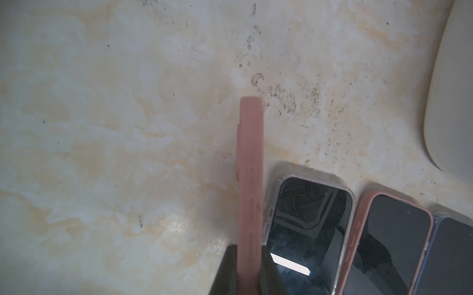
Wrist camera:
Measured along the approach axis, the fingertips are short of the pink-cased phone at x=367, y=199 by 2.2 inches.
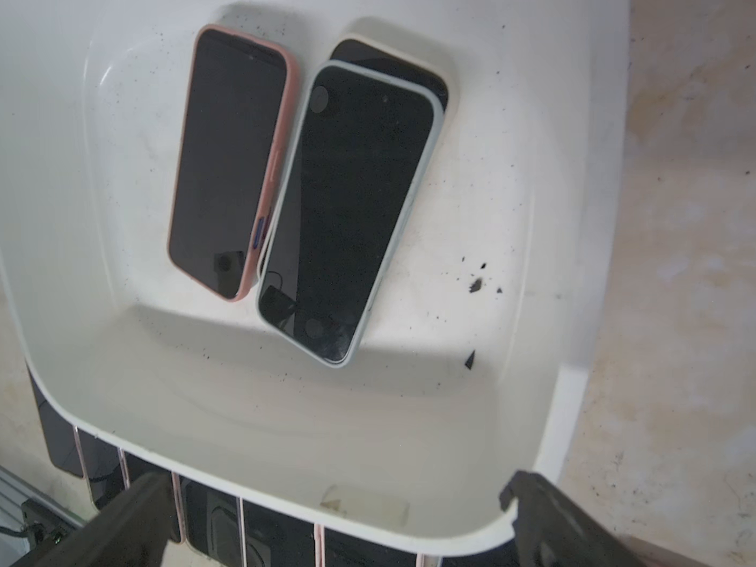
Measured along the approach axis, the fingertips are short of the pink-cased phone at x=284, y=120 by 6.1 inches.
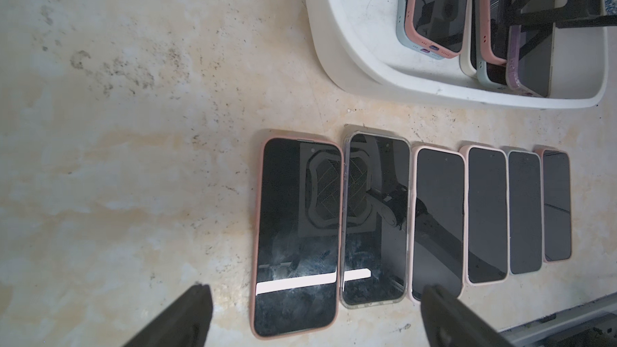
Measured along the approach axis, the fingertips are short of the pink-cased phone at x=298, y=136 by 4.6 inches.
